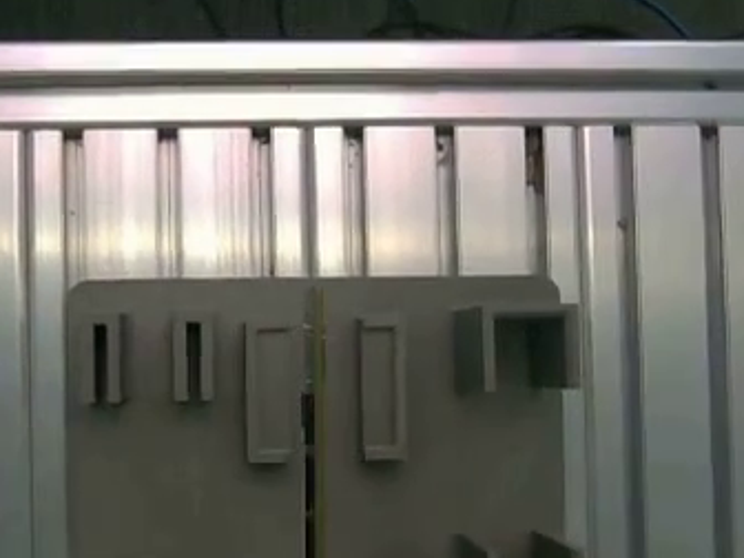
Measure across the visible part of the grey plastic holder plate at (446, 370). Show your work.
Real size ≈ 20.5 cm
Edge pixels: (68, 510), (560, 502)
Size in pixels = √((560 − 68)² + (510 − 502)²) = 492 px
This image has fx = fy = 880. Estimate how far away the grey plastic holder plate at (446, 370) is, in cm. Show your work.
Depth = focal length × real size ÷ size in pixels = 880 × 20.5 ÷ 492 = 36.7 cm
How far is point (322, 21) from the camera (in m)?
1.22
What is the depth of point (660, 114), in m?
0.38
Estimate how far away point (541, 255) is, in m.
0.38
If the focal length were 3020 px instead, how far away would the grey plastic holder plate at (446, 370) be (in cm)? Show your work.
Depth = focal length × real size ÷ size in pixels = 3020 × 20.5 ÷ 492 = 125.8 cm
